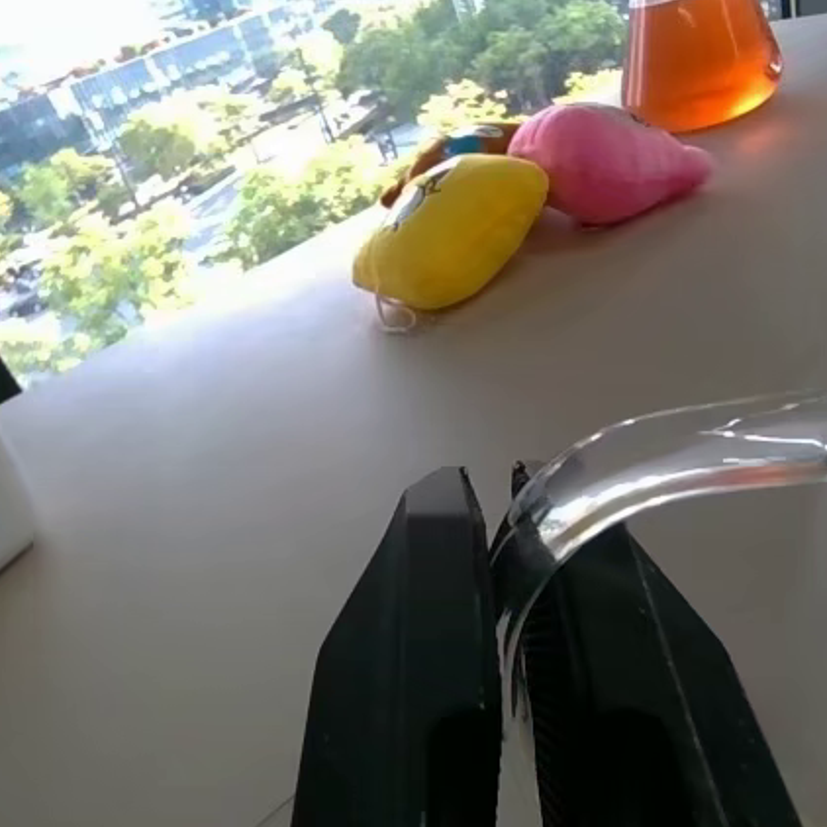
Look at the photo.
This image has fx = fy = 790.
From the camera, which is not to the right of the other, the pink soft toy @ column 606, row 161 or the yellow soft toy @ column 459, row 226? The yellow soft toy
From the camera's view, would pushing the yellow soft toy @ column 459, row 226 on its left side make it slide toward the pink soft toy @ column 606, row 161? Yes
